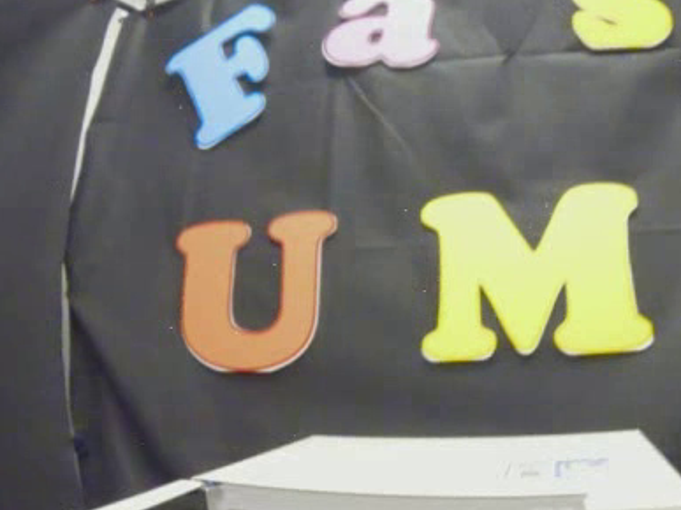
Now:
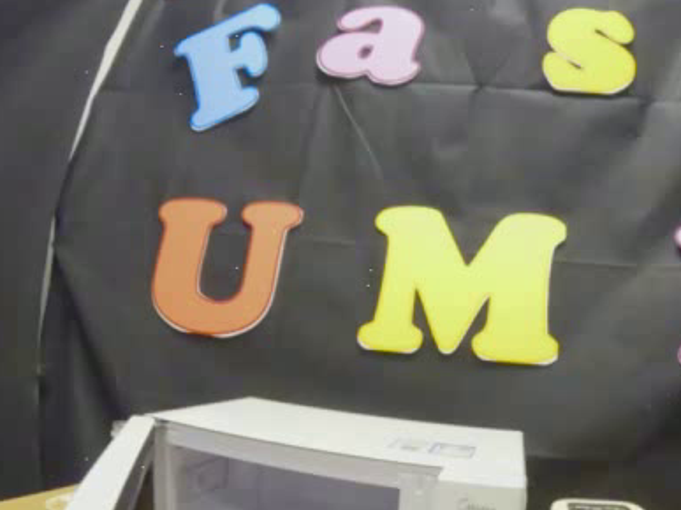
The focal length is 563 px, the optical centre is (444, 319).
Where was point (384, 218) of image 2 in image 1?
[430, 212]
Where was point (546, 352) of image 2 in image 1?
[640, 335]
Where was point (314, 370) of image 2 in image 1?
[379, 394]
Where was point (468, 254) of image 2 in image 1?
[532, 237]
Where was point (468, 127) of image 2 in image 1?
[505, 100]
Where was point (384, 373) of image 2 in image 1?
[460, 386]
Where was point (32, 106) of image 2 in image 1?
[20, 145]
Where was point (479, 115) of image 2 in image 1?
[514, 86]
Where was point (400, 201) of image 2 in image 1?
[444, 190]
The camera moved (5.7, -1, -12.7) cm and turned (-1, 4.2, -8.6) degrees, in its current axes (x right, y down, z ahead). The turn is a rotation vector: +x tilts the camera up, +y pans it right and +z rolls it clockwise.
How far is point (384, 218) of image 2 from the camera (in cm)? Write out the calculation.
Same point in image 1: (430, 212)
Lens distortion: too large to triangulate
Depth by eye ≈ 103.0 cm
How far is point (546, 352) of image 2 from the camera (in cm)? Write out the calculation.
Same point in image 1: (640, 335)
Lens distortion: too large to triangulate
Depth by eye ≈ 95.6 cm
